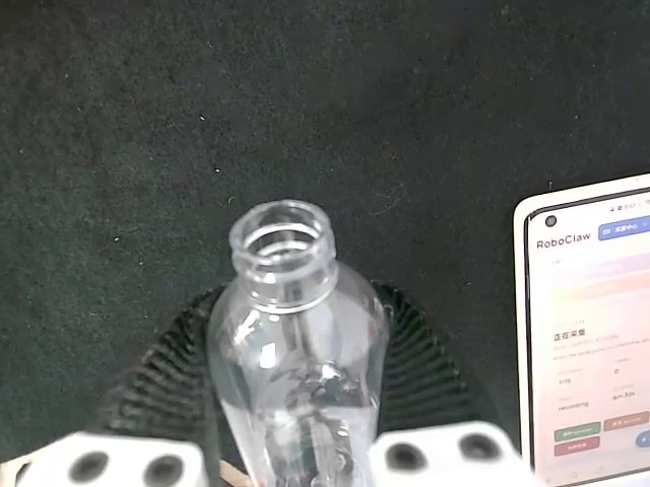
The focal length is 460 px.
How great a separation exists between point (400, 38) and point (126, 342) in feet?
0.546

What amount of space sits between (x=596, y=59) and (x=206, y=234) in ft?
0.548

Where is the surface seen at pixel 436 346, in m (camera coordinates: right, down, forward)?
(0.026, 0.024, 0.102)

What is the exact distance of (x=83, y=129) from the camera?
0.172 m

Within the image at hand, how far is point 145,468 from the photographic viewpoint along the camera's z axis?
0.245 feet

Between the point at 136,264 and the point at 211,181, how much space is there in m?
0.047

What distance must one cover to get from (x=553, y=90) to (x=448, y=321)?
0.104m

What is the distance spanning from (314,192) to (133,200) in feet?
0.233

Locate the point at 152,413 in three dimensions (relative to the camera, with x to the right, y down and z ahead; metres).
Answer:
(-0.031, 0.033, 0.087)

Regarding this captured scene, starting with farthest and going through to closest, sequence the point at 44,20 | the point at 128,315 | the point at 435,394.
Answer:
1. the point at 128,315
2. the point at 44,20
3. the point at 435,394

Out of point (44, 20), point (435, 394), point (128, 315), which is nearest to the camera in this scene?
point (435, 394)

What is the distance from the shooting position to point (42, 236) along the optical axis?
18.3 cm

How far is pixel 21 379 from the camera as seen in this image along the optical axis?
0.201 m

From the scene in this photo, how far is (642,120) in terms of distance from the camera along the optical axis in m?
0.186

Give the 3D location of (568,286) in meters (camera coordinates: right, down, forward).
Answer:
(0.108, 0.021, 0.202)

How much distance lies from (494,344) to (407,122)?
0.110 metres

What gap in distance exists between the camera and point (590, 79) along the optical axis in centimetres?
18.0

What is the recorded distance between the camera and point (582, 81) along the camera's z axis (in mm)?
180

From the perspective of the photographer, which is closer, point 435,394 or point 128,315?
point 435,394

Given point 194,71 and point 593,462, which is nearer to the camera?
point 194,71

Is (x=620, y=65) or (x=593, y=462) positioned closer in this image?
(x=620, y=65)

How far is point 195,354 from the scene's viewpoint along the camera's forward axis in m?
0.104

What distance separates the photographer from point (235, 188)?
0.183 m
